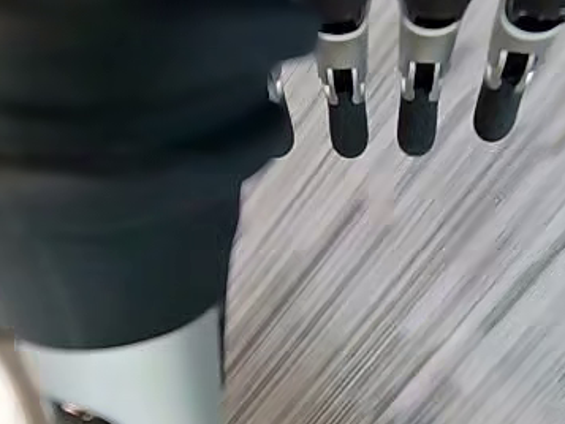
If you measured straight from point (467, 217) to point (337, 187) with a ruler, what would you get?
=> 19.5 cm
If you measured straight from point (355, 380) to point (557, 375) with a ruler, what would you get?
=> 24.7 cm
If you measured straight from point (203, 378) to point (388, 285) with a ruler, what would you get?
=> 61.6 cm
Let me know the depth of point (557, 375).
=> 53.3 cm
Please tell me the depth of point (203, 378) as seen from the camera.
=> 6.7 cm
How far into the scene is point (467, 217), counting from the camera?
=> 63.2 cm
